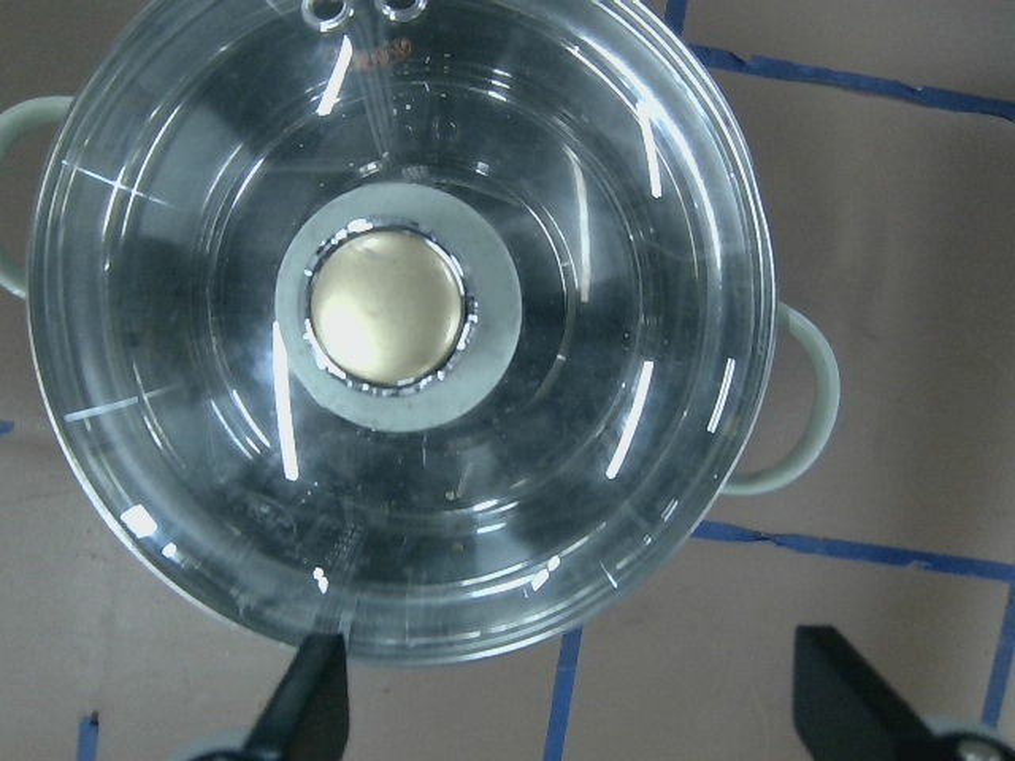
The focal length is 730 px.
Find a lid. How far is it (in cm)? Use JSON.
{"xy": [403, 308], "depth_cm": 17.9}
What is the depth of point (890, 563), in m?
0.391
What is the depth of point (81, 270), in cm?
24.1
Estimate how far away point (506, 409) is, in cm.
33.5
